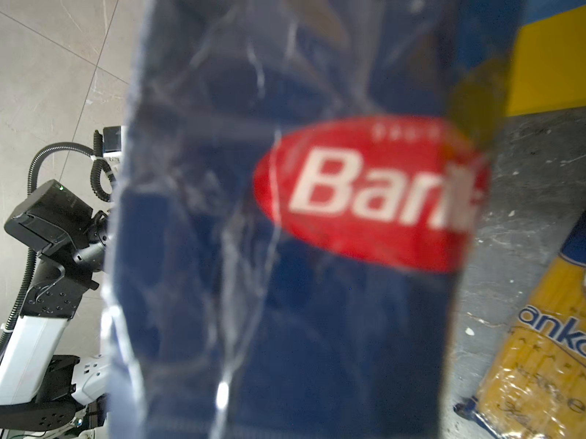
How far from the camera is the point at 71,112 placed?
549 millimetres

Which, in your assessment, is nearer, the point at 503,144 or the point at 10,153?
the point at 503,144

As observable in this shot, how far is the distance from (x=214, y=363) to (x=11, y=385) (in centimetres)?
51.0

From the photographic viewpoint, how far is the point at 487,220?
322 millimetres

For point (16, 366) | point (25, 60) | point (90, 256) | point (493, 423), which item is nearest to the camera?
point (493, 423)

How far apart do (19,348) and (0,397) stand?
9.8 cm

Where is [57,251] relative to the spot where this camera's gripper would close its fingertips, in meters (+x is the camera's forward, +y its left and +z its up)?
(0.177, 0.277, 0.014)

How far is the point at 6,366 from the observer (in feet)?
0.999

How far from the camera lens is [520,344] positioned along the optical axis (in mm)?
257

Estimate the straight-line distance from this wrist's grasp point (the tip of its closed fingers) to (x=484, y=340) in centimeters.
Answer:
31.0

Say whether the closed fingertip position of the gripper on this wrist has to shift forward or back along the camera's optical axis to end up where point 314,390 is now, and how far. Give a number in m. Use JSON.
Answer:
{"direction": "back", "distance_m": 0.023}

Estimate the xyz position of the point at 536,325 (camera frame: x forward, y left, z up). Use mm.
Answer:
(254, -222, -92)

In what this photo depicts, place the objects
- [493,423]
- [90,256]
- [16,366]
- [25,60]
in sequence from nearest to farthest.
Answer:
1. [493,423]
2. [90,256]
3. [16,366]
4. [25,60]

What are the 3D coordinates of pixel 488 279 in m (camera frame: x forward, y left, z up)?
(0.308, -0.220, -0.064)

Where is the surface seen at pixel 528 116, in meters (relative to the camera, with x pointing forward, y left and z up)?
(0.321, -0.273, 0.114)

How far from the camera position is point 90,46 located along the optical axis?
1.843ft

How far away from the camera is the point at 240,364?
0.065m

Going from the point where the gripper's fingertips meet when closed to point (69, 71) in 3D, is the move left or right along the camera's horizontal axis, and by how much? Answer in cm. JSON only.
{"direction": "left", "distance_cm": 53.1}

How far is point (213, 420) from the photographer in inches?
2.31

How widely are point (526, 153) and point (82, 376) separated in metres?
0.730

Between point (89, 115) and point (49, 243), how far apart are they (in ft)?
1.570

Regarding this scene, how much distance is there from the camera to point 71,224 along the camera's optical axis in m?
0.264

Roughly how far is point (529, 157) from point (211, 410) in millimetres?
396

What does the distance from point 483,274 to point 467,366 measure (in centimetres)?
9.9

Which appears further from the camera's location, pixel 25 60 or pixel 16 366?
pixel 25 60

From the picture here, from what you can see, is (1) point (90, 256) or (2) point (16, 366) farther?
(2) point (16, 366)

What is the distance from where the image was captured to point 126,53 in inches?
24.15
